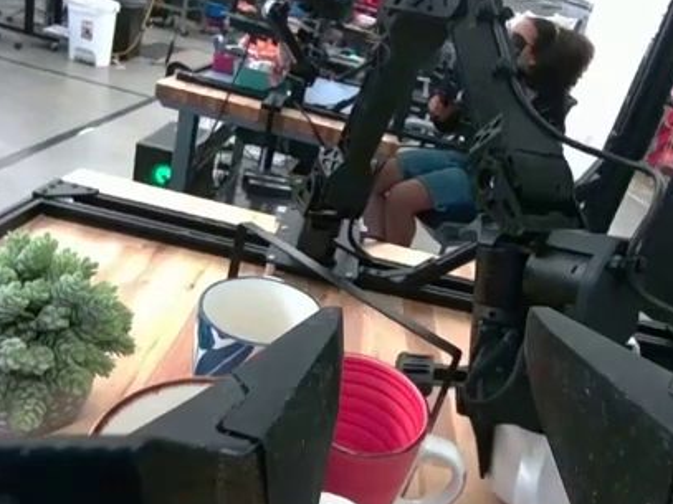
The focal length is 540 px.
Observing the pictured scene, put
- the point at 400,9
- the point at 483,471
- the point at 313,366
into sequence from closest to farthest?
the point at 313,366, the point at 483,471, the point at 400,9

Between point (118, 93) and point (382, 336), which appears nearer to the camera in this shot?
point (382, 336)

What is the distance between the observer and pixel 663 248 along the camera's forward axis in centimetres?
259.2

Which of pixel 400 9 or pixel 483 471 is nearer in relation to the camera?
pixel 483 471

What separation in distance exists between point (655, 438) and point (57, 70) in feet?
19.886

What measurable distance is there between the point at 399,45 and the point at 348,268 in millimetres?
313

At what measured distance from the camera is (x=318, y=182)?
2.323 ft

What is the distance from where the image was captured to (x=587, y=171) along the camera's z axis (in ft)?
2.188

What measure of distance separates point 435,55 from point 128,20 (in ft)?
20.288

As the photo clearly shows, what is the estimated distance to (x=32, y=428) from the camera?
14.50 inches

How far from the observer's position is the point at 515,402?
0.390m

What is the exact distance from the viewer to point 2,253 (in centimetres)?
39.4

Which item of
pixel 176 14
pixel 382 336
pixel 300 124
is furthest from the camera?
pixel 176 14

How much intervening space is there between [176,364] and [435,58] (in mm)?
415

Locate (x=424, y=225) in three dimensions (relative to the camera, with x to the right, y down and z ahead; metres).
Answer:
(0.326, -0.098, 1.952)

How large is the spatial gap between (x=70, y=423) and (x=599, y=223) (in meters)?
0.626

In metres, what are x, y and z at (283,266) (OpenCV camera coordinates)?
(-0.070, 0.020, 0.752)

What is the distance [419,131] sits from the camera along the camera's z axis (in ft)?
6.546

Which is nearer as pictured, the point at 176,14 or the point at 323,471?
the point at 323,471

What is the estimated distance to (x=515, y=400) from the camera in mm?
388

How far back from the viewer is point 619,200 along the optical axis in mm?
664

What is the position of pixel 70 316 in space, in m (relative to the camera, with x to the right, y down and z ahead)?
(-0.184, 0.045, 0.394)

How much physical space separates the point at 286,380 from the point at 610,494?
0.158 feet
